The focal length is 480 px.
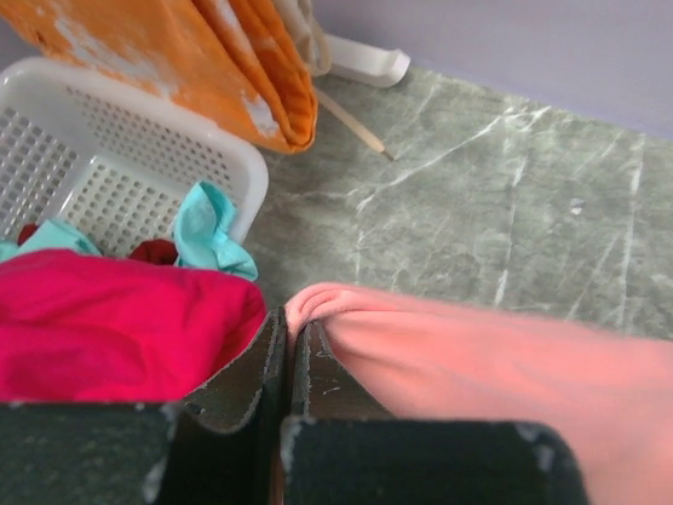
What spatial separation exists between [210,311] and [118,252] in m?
0.232

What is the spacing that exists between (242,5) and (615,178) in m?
0.353

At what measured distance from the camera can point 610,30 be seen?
1.220ft

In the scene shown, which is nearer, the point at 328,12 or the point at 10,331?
the point at 10,331

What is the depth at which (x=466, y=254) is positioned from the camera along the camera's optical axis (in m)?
0.426

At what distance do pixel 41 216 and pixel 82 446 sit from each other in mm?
507

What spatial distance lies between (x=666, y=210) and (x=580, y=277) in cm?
9.8

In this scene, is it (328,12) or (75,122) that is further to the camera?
(328,12)

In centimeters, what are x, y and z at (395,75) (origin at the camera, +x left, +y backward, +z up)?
(-5.5, -45.4, 16.6)

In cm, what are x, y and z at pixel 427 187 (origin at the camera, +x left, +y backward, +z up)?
(-8.4, -44.6, 6.0)

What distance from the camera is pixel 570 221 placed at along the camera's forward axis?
426mm

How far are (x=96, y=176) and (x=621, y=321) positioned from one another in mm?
509

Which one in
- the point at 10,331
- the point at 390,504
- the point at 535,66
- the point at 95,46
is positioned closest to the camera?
the point at 390,504

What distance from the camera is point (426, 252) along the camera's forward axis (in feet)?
1.410

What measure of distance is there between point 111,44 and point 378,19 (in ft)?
0.807

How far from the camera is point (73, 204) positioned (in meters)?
0.468

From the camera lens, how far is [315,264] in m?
0.435

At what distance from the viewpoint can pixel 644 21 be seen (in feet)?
1.162

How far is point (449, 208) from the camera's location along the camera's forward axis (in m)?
0.439

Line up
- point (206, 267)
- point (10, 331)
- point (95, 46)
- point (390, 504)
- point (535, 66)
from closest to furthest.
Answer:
point (390, 504)
point (10, 331)
point (206, 267)
point (95, 46)
point (535, 66)

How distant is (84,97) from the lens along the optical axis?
1.315 ft

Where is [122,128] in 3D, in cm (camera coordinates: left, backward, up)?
(19.1, -41.8, 11.0)

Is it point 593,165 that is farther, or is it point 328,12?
point 328,12
